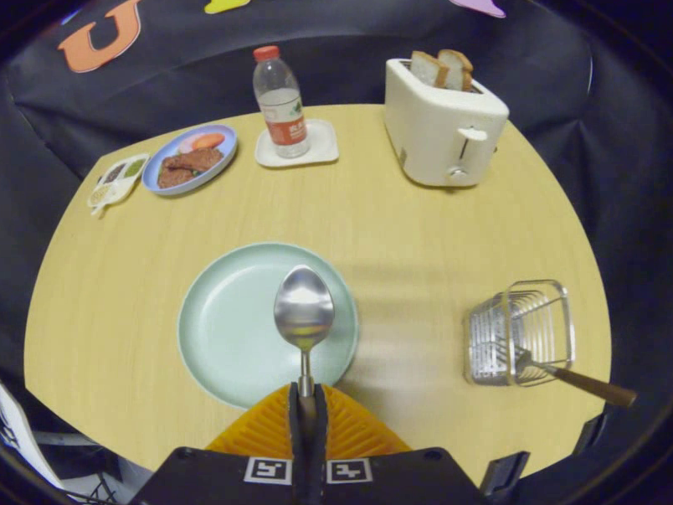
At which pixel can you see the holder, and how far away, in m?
[519,332], 0.253 m

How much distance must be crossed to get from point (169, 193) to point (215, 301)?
0.242 meters

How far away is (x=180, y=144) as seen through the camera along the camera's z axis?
45.3 cm

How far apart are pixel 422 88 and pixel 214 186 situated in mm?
357

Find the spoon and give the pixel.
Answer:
(304, 308)

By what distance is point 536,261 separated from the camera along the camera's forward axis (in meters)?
0.313

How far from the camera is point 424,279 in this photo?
30.7 cm

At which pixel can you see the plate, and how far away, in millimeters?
[221,332], 271 millimeters

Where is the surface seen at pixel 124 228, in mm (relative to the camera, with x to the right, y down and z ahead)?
(-374, -59, 369)

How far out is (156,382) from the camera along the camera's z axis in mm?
240

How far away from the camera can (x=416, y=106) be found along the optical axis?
270 mm

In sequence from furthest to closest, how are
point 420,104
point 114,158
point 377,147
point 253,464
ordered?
point 114,158 → point 377,147 → point 420,104 → point 253,464

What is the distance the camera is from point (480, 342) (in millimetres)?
220

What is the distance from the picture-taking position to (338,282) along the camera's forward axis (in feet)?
0.932

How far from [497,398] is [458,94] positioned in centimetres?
41.1

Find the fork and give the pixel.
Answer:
(573, 377)

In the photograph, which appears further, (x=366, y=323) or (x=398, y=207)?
(x=398, y=207)

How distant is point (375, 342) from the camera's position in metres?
0.268

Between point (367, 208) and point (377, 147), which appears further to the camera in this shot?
point (377, 147)

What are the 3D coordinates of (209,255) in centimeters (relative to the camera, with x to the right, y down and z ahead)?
(-16.8, 0.3, 33.2)

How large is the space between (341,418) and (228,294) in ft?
0.786
